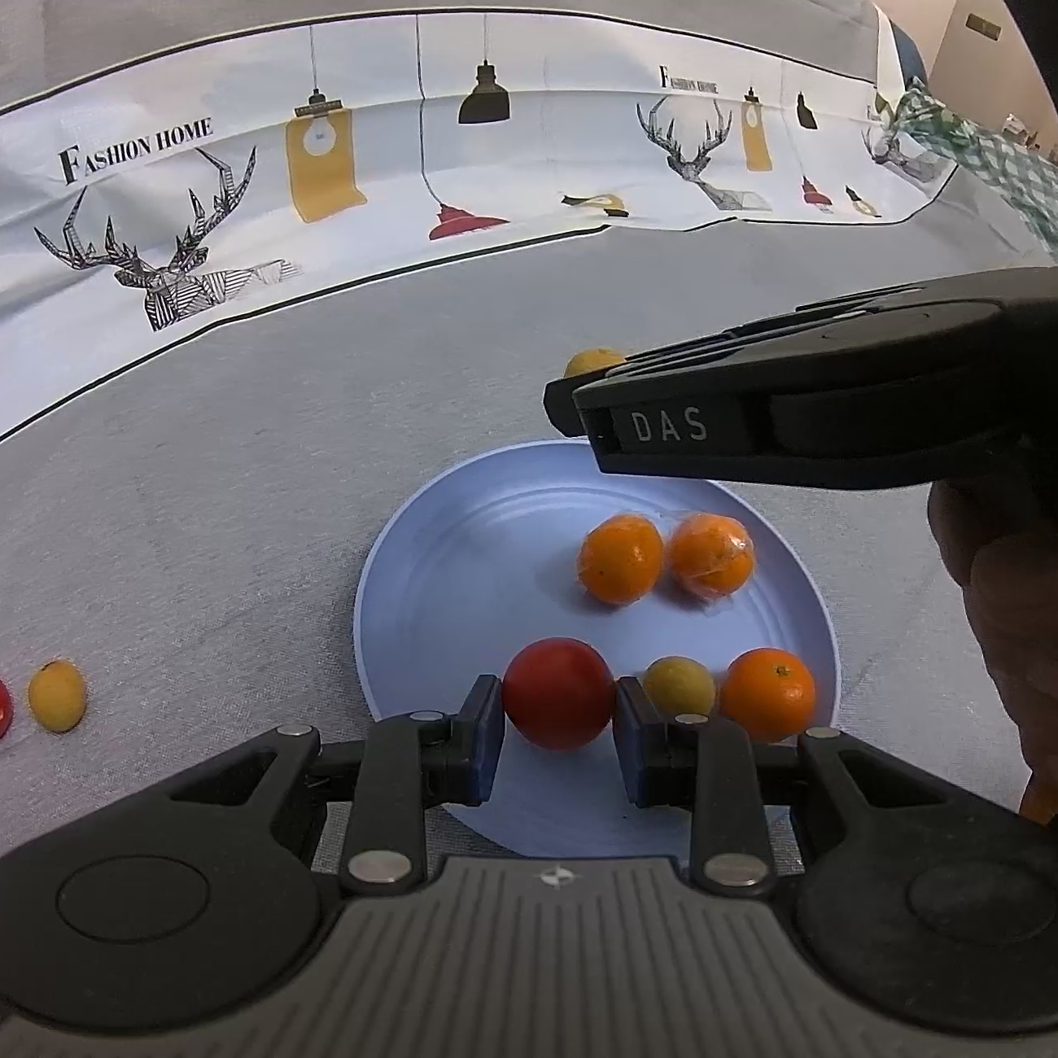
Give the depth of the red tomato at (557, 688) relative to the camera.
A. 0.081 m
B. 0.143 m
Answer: B
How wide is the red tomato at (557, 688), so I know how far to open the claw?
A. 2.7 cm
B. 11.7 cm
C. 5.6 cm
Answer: A
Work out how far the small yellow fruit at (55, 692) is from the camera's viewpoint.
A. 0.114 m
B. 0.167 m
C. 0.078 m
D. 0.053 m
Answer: B
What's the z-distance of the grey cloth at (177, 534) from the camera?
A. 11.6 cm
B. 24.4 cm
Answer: B
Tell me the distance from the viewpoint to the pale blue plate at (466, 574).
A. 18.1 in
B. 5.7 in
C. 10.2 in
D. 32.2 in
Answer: C
